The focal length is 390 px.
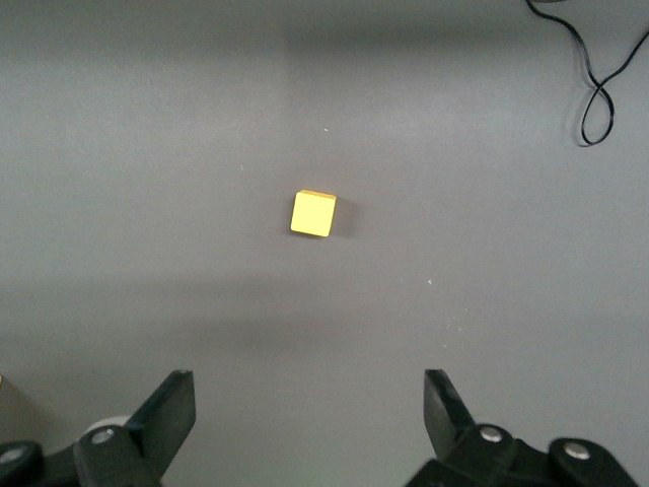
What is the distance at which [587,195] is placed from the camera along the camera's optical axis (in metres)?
0.522

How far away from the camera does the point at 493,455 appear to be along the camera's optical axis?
0.316ft

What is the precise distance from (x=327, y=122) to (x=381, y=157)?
8.8 centimetres

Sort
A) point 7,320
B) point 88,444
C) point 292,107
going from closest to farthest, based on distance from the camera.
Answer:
1. point 88,444
2. point 292,107
3. point 7,320

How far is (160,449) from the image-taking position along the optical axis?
0.123 meters

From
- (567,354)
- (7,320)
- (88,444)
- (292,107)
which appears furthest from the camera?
(7,320)

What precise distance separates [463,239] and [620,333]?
0.867 ft

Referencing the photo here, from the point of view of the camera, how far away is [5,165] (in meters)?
0.569

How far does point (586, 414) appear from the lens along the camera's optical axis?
0.581 m

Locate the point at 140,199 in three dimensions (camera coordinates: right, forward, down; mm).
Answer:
(-270, 564, -66)

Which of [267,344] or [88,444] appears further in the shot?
[267,344]

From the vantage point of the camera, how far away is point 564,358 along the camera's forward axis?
1.860ft

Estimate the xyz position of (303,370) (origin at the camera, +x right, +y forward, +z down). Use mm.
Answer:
(-36, 597, 192)

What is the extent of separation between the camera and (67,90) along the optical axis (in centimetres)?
54.1

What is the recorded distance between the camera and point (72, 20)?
1.716 ft

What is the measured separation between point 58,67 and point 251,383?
530mm

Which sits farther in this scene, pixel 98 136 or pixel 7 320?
pixel 7 320

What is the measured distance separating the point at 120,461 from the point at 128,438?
0.014 m

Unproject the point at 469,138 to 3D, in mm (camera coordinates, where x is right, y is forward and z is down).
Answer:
(188, 519, -141)

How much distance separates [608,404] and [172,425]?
0.670 metres

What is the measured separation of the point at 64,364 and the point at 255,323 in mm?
325

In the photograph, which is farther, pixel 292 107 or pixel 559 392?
pixel 559 392

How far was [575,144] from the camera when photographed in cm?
51.1
